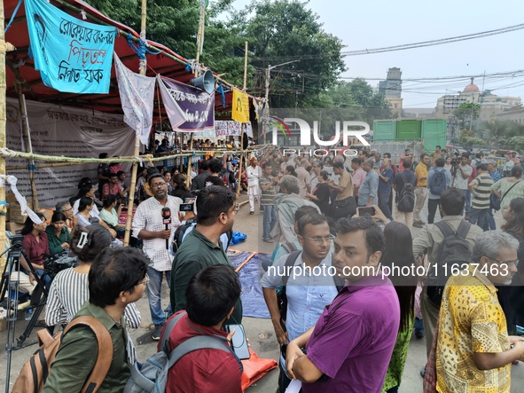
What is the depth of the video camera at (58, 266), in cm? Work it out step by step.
Opposite edges: (45, 273), (75, 255)
Physical size ≈ 25.9 cm
Apparent size = √((75 − 45)² + (273 − 255)²) = 35 px
Focal length ≈ 380 px
Depth = focal length × physical size / apparent size = 380 × 25.9 / 35 = 281.2 cm
